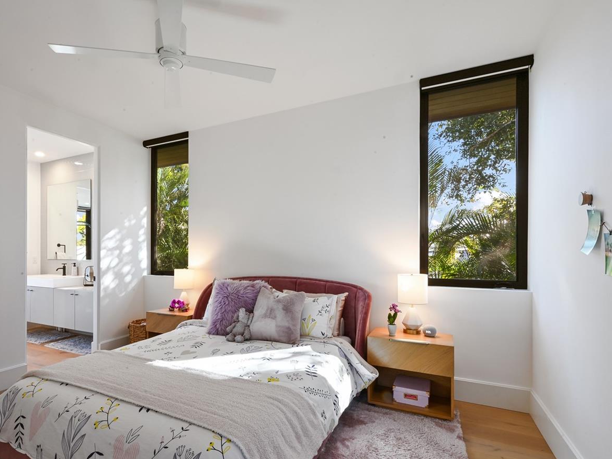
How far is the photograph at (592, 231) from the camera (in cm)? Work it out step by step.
Edges: (595, 208), (588, 254)
Actual size ≈ 21.0 cm
Size in the image = √((595 − 588)² + (254 − 208)²) = 47 px
Focal length ≈ 330 px
Distance from the camera = focal length × actual size / size in the image = 330 × 21.0 / 47 = 147.4 cm
